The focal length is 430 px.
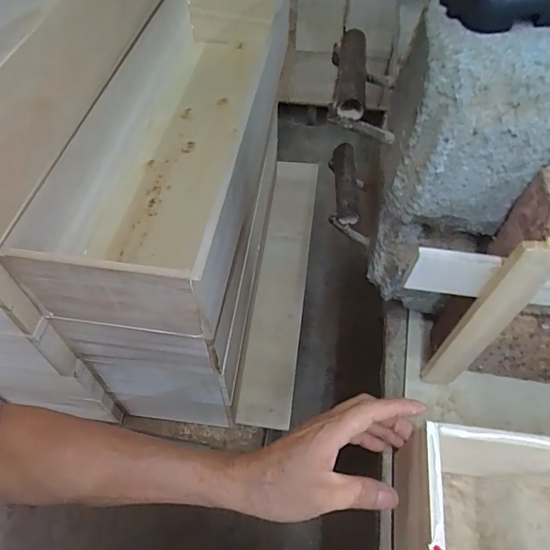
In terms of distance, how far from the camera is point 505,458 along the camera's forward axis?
32.0 cm

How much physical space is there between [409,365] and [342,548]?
2.138 feet

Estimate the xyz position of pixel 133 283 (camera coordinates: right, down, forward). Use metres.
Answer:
(-0.110, 0.007, 0.331)

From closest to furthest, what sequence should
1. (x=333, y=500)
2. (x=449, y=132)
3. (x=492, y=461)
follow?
(x=449, y=132), (x=333, y=500), (x=492, y=461)

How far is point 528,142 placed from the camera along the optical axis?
0.862ft

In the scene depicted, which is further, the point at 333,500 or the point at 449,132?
the point at 333,500

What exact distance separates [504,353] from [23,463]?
406mm

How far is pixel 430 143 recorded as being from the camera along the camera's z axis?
0.278 metres

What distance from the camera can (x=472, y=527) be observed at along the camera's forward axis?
338mm

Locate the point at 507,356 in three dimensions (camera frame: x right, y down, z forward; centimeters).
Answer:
(20.9, 7.4, 39.0)

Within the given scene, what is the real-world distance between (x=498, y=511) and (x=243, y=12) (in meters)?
0.730

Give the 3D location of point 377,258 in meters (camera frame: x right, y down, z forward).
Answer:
(0.095, -0.015, 0.405)

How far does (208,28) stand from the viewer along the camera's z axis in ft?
2.336

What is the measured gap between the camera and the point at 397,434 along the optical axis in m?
0.337

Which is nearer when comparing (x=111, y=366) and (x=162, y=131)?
(x=111, y=366)

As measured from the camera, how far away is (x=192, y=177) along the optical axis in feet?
1.761

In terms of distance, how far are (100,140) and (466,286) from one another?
0.408 m

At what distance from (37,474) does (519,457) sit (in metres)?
0.360

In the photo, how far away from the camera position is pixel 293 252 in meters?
0.822

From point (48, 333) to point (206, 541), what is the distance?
719 mm

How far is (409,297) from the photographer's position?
41.4 centimetres

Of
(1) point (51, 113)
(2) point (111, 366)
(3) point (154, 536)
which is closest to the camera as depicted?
(1) point (51, 113)

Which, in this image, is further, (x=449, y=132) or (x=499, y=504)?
(x=499, y=504)
